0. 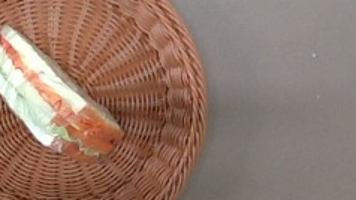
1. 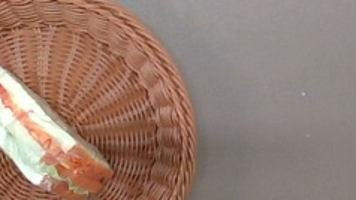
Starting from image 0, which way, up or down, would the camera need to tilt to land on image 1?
up
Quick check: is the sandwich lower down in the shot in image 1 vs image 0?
yes
